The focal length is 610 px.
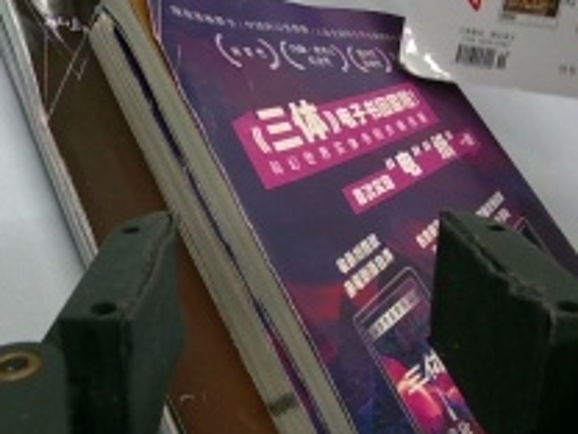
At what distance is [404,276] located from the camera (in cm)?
20.1

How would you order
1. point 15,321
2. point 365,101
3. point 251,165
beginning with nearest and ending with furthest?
point 15,321 → point 251,165 → point 365,101

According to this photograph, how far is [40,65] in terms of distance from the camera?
0.543 feet

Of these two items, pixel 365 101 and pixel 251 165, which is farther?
pixel 365 101

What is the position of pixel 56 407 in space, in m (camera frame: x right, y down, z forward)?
(-0.023, 0.019, 0.060)

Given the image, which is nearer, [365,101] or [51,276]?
[51,276]

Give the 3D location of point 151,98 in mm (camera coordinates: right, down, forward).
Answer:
(-41, -35, 178)

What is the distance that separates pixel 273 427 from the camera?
6.08 inches

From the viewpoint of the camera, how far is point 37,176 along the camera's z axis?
0.513ft

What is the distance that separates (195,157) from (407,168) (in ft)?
0.324

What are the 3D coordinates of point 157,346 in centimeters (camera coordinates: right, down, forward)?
(-1.9, 1.8, 8.4)

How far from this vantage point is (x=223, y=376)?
0.505 feet

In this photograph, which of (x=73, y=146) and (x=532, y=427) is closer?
(x=532, y=427)

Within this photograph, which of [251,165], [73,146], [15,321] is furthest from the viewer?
[251,165]

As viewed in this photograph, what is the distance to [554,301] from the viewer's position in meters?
0.076

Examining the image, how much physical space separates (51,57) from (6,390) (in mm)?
133

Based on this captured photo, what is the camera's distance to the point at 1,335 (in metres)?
0.129

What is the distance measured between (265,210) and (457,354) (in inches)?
3.40

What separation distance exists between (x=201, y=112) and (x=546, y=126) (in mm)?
308

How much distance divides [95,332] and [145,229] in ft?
0.095

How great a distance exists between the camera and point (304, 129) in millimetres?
209

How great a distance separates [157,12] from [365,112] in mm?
94

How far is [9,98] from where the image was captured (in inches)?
6.45
